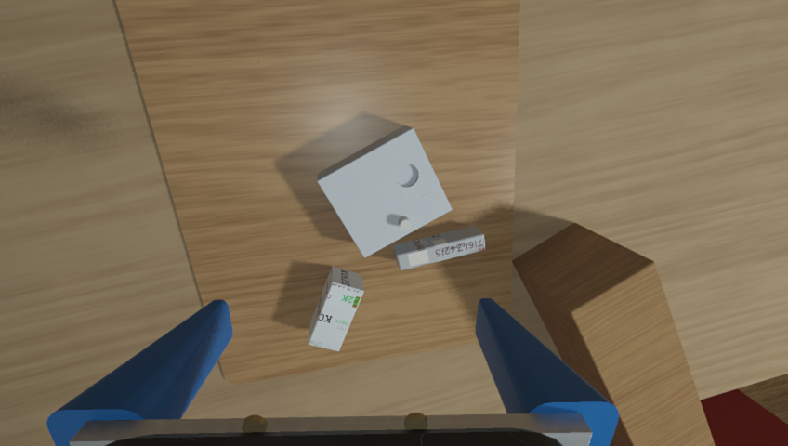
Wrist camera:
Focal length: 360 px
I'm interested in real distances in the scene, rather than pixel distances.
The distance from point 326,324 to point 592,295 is 19.6 centimeters.
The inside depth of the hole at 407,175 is 0.4 centimeters.
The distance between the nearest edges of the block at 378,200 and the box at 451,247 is 1.5 centimeters.
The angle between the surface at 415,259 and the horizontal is 0°.
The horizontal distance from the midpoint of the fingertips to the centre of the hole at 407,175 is 5.1 centimeters.
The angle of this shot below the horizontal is 69°.
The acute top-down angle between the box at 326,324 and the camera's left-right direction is 68°.
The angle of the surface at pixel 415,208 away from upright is 90°.
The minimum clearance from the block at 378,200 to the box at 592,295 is 9.4 centimeters.
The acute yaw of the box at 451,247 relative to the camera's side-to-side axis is 11°.
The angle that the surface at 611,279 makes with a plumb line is 0°.
